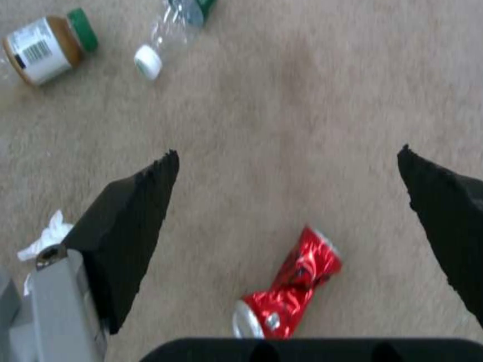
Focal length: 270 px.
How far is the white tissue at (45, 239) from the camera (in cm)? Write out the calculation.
Actual size ≈ 5.6 cm
Edge pixels: (27, 260), (63, 221)
Size in pixels = sqrt((63 - 27)^2 + (260 - 221)^2) = 53 px
Distance from the camera = focal length * actual size / size in pixels = 270 * 5.6 / 53 = 28.5 cm
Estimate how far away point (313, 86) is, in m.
0.402
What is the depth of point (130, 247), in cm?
8.5
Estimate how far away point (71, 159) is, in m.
0.345
